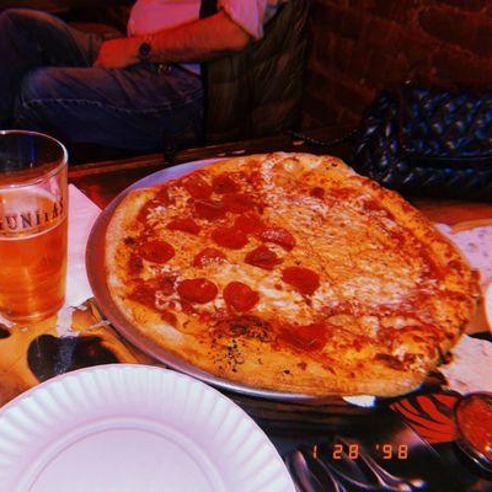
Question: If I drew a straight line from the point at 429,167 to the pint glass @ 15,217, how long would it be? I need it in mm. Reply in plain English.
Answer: About 485 millimetres apart.

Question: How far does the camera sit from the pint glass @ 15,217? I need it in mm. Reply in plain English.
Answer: Roughly 501 millimetres.

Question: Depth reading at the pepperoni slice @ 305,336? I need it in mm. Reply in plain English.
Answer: Roughly 545 millimetres from the viewpoint.

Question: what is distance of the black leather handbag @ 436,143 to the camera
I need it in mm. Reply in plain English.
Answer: Approximately 751 millimetres.

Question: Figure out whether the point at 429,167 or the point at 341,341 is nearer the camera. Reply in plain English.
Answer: the point at 341,341

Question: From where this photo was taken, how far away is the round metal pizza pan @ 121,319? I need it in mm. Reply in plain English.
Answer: Maybe 529 millimetres.

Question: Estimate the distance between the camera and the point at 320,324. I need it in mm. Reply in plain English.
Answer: I'd estimate 563 millimetres.

